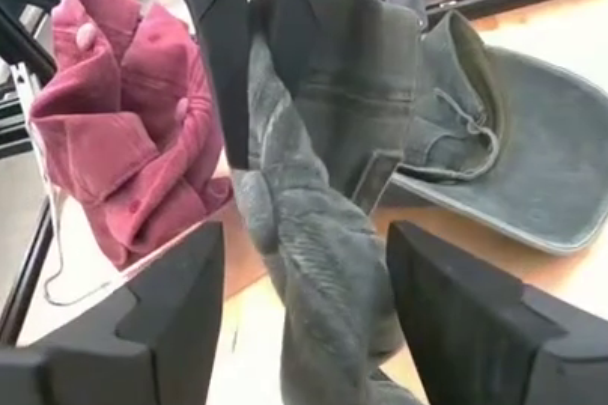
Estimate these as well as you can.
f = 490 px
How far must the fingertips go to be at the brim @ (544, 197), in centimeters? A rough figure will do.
Around 28 cm

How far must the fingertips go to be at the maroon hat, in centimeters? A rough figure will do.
Around 22 cm

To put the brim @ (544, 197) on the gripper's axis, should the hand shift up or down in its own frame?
Down

